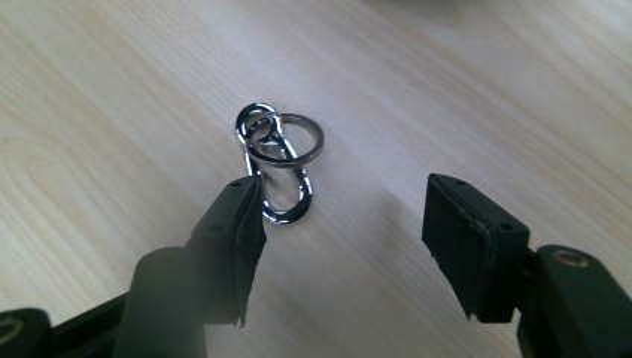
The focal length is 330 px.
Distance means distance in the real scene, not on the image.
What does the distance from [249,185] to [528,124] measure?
0.386 ft

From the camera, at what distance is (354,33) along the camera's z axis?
139 mm

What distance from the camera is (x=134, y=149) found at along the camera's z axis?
0.13 meters

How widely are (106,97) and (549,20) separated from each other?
193 mm

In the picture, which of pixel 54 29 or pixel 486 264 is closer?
pixel 486 264

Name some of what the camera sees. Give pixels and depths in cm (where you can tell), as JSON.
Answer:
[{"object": "small metal carabiner clip", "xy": [276, 179], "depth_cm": 13.1}, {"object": "key ring", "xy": [286, 139]}]

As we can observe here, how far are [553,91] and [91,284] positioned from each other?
0.20 m

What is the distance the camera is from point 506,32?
0.455ft

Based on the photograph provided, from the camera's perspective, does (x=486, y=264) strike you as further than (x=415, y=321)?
No

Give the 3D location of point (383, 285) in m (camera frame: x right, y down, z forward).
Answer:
(0.027, 0.042, 0.126)

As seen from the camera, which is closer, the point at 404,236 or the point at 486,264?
the point at 486,264

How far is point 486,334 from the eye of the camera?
0.12 m

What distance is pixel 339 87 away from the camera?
0.14 meters

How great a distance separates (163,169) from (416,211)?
10.4 centimetres

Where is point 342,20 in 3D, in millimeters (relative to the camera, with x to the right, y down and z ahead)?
(12, -69, 140)

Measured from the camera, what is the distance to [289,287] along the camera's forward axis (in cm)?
12.6

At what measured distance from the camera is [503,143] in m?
0.13

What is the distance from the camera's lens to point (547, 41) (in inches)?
5.43
